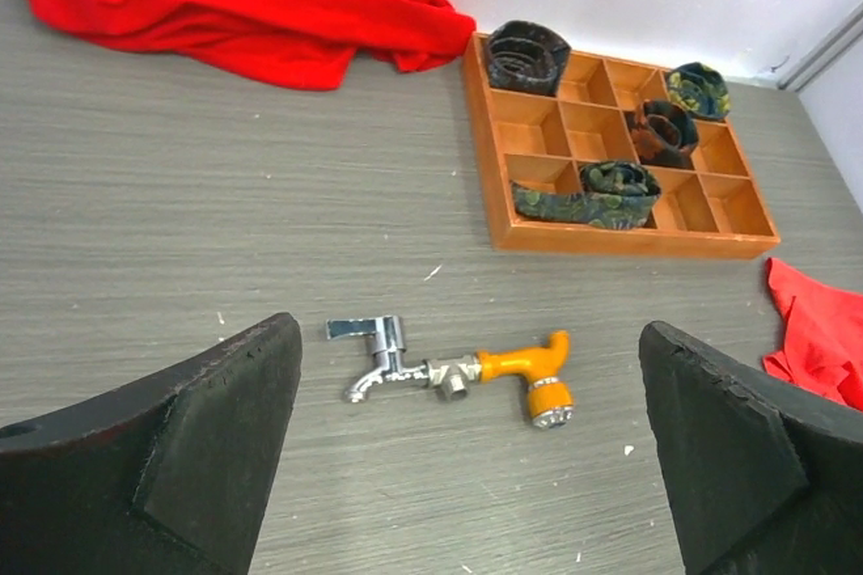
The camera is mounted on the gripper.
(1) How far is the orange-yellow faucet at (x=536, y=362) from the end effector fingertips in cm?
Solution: about 35.4 cm
